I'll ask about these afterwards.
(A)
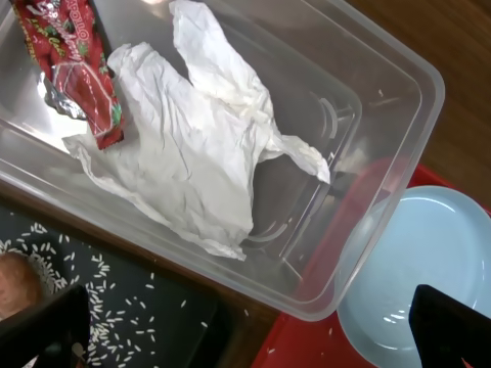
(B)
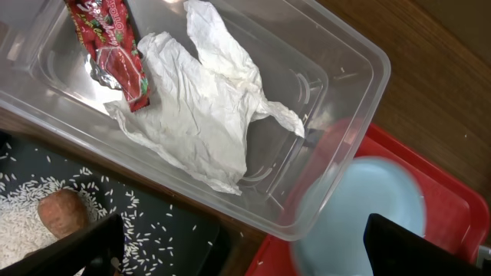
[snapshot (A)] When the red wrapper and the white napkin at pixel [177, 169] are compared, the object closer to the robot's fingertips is the white napkin.
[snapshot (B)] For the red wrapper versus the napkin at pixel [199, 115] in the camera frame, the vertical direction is up.
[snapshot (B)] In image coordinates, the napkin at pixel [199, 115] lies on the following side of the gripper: left.
